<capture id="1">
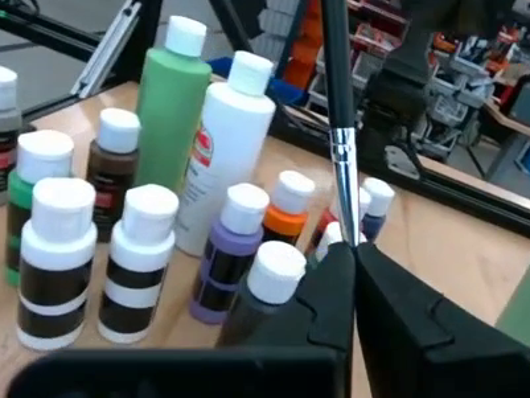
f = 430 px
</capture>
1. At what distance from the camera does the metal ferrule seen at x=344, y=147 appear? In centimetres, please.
About 10.2 centimeters
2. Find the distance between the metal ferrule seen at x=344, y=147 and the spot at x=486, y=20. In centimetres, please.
About 24.5 centimeters
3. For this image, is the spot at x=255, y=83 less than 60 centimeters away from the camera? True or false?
True
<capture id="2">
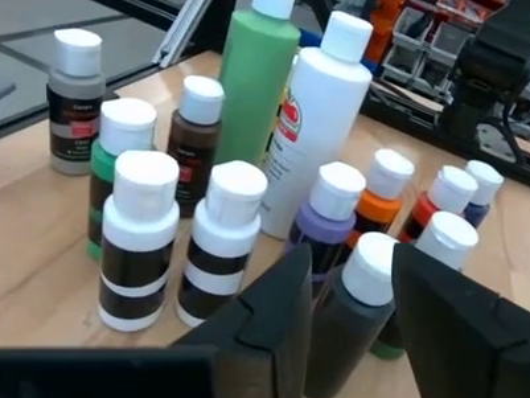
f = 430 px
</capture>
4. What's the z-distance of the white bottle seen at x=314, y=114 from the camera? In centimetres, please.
About 26.9 centimeters
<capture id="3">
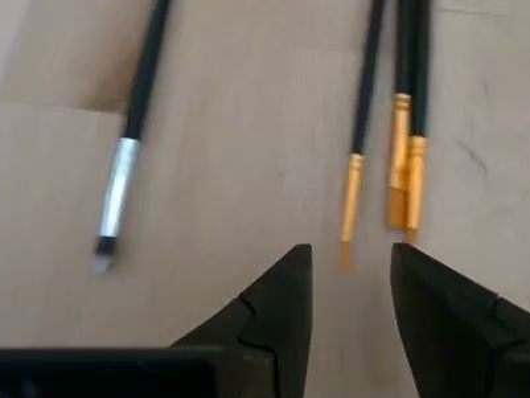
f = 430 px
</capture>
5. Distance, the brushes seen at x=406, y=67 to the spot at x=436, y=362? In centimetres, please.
About 9.2 centimeters
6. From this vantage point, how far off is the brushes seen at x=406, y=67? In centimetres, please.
About 13.2 centimeters
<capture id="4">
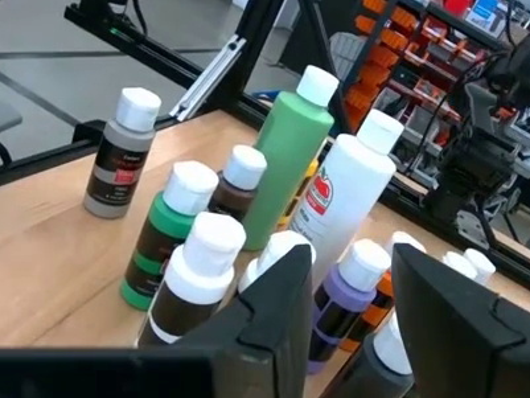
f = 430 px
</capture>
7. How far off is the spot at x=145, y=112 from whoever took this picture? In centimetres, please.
About 30.8 centimeters
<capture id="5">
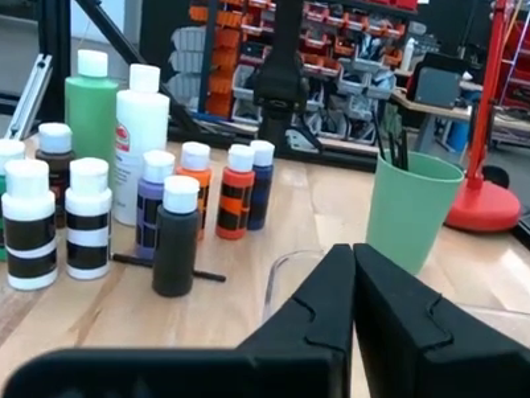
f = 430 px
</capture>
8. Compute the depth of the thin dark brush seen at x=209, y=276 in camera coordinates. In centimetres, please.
About 40.4 centimeters
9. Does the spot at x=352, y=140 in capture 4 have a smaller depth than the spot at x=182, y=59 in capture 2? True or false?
True
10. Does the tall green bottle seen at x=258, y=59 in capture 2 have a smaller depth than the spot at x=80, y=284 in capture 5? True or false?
True
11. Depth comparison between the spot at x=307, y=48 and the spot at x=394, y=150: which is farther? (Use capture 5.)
The spot at x=307, y=48
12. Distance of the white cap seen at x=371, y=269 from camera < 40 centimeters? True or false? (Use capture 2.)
True
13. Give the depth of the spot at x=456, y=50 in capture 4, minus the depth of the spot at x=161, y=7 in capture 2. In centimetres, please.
129.3 centimeters
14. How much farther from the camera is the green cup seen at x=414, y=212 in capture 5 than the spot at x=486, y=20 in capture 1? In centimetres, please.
11.9 centimeters
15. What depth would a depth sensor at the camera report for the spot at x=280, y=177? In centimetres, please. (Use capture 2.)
About 30.0 centimeters
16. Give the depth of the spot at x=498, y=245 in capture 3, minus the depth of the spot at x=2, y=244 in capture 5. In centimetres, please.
-26.2 centimeters
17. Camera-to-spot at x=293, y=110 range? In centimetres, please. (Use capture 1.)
About 71.8 centimeters
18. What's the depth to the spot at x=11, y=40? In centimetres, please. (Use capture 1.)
About 286.5 centimeters
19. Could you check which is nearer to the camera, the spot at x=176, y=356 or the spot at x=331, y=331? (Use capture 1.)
The spot at x=176, y=356
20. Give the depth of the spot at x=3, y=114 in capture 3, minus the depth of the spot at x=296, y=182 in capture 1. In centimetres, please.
-16.1 centimeters
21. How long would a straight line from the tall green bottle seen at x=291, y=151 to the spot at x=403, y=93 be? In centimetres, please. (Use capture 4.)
About 203.8 centimeters
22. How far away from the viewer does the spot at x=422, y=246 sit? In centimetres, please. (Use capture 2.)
About 22.9 centimeters
